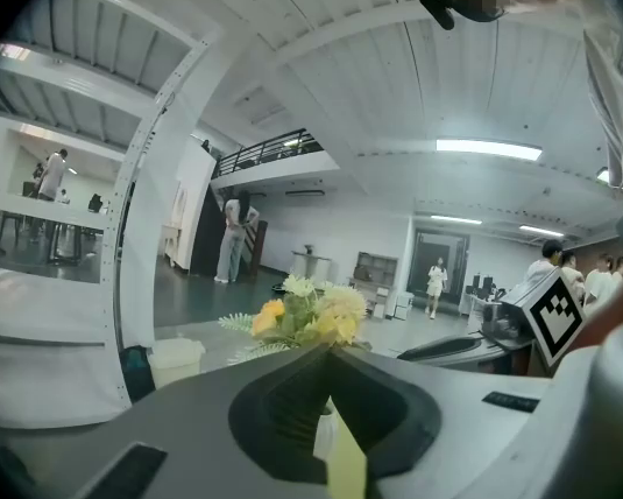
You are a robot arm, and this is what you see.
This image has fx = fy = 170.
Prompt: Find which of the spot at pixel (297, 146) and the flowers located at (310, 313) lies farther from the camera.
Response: The spot at pixel (297, 146).

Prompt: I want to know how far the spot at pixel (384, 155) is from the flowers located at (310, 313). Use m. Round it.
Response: 3.1 metres.

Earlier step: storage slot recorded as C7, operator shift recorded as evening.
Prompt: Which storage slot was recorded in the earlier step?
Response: Slot C7

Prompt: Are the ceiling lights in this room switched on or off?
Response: The ceiling lights are switched on.

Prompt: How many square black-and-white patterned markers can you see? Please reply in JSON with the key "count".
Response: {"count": 1}

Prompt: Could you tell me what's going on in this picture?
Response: A wide-angle view from a gripper shows yellow, orange and white blooms in front of it, in a large white room with several people standing in the background.

